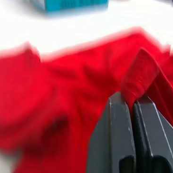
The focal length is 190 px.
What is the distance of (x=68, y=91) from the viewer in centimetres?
25.2

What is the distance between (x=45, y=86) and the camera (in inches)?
10.12

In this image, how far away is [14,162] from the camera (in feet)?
0.629

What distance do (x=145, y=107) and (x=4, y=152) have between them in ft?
0.573

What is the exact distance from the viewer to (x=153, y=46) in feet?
1.274

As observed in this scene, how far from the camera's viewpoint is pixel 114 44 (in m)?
0.375

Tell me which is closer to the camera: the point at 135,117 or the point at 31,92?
the point at 135,117

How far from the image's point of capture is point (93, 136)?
0.065m

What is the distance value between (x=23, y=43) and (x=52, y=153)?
0.752 ft

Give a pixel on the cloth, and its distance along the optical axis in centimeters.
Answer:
(143, 73), 8.3 centimeters

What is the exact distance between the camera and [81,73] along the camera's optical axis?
285 mm

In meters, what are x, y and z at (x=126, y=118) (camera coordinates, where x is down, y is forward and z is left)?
(0.011, 0.067, -0.014)

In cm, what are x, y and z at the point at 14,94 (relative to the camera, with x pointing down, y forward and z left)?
(1.0, 24.5, 9.1)

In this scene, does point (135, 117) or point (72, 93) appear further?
point (72, 93)

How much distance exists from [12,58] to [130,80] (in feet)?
0.862

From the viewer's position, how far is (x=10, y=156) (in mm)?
195

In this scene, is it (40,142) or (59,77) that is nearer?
(40,142)

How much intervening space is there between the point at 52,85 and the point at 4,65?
0.086m
